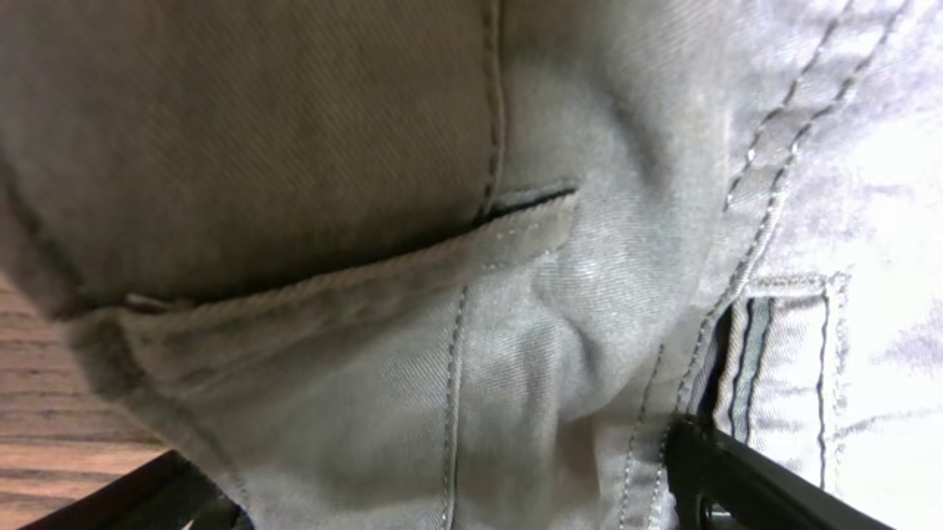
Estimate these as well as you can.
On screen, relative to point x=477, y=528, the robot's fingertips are higher.
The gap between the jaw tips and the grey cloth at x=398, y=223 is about 0.050 meters.
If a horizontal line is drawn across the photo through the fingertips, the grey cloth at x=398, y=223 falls above it.
